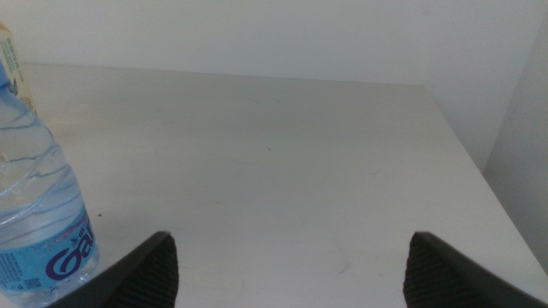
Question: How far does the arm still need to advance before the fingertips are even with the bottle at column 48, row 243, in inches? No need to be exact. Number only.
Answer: 4

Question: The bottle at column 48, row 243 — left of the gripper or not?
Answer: Yes

